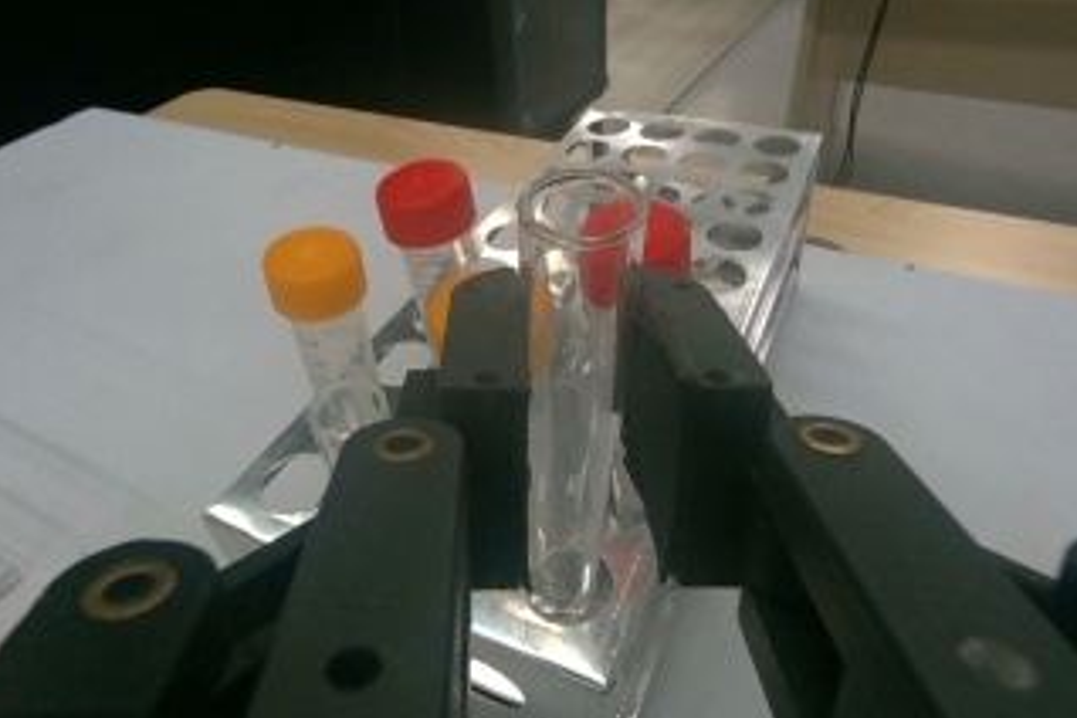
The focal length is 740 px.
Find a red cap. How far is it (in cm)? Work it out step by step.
Location: (425, 191)
Edge pixels: (380, 214), (468, 192)
Apparent span = √((468 - 380)² + (214 - 192)²) = 91 px
Real span ≈ 2.0 cm
Distance from the camera = focal length × real span / apparent span = 740 × 2.0 / 91 = 16.3 cm
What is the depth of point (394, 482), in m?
0.07
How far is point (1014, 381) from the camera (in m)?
0.29
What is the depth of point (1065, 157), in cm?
184.4
